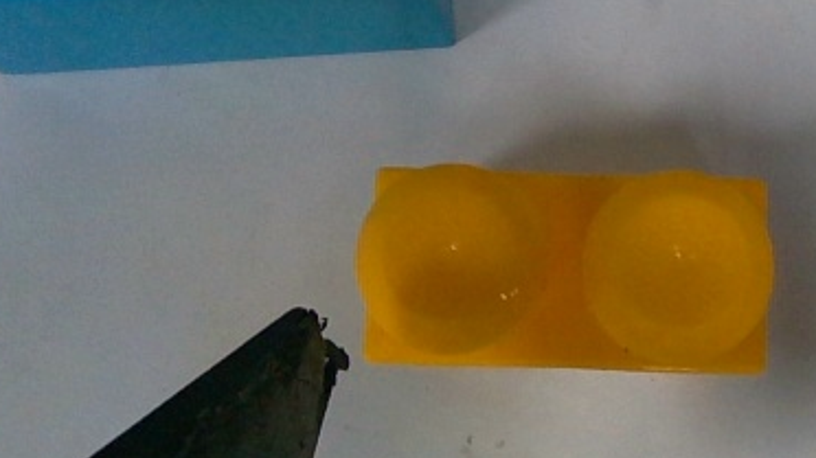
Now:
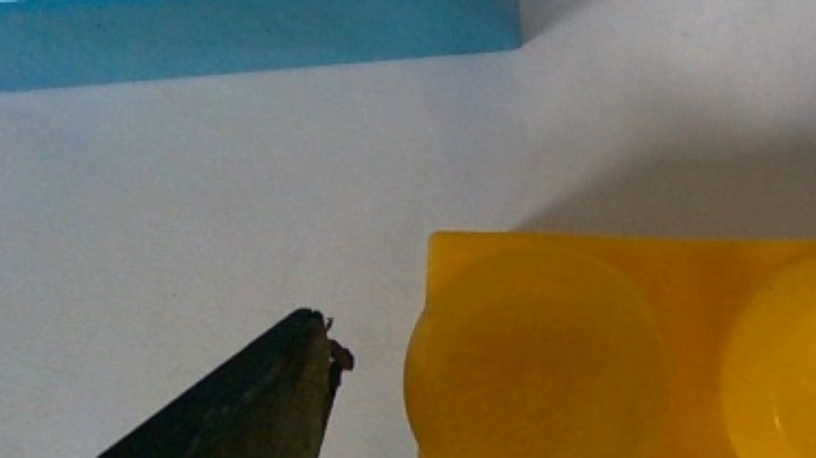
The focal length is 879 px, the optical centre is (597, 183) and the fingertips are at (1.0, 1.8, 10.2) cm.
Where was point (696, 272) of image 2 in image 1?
[576, 196]
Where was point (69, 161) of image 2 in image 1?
[78, 131]
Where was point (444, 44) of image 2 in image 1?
[393, 39]
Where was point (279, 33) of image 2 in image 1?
[261, 26]
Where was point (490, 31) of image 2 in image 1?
[430, 29]
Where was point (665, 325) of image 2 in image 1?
[549, 228]
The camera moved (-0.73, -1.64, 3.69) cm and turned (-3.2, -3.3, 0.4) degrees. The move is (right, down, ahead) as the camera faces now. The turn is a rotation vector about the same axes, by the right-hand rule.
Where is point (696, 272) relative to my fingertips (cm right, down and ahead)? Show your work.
Same point in image 1: (576, 196)
Lens distortion: small
With the camera's turn undone = (576, 196) rotated by (3.2, 3.3, -0.4) degrees = (627, 147)
Disparity in y = 147 − 272 = -125 px
Pixels from centre = 147 − 183 = -36 px
Depth = (focal length × move down − pixels from centre × move ahead) ÷ disparity = (879 × (-1.64) − (-36) × 3.69) ÷ (-125) = (-1441.56 − (-132.84)) ÷ (-125) = -1308.72 ÷ (-125) = 10.5 cm
Right of the camera = (x − centre x) × depth ÷ focal length = (696 − 597) × 10.5 ÷ 879 = 1.2 cm
Down from the camera = (y − centre y) × depth ÷ focal length = (272 − 183) × 10.5 ÷ 879 = 1.1 cm
From the fingertips = (right, down, depth) − fingertips = (1.2, 1.1, 10.5) − (1.0, 1.8, 10.2) = (0.2, -0.7, 0.3) cm
Is that point where the fingertips would close? maybe
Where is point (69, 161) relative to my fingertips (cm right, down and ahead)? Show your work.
Same point in image 1: (78, 131)
Lens distortion: small
With the camera's turn undone = (78, 131) rotated by (3.2, 3.3, -0.4) degrees = (141, 87)
Disparity in y = 87 − 161 = -74 px
Pixels from centre = 87 − 183 = -96 px
Depth = (focal length × move down − pixels from centre × move ahead) ÷ disparity = (879 × (-1.64) − (-96) × 3.69) ÷ (-74) = (-1441.56 − (-354.24)) ÷ (-74) = -1087.32 ÷ (-74) = 14.7 cm
Right of the camera = (x − centre x) × depth ÷ focal length = (69 − 597) × 14.7 ÷ 879 = -8.8 cm
Down from the camera = (y − centre y) × depth ÷ focal length = (161 − 183) × 14.7 ÷ 879 = -0.4 cm
From the fingertips = (right, down, depth) − fingertips = (-8.8, -0.4, 14.7) − (1.0, 1.8, 10.2) = (-9.8, -2.2, 4.5) cm
Is that point where the fingertips would close? no
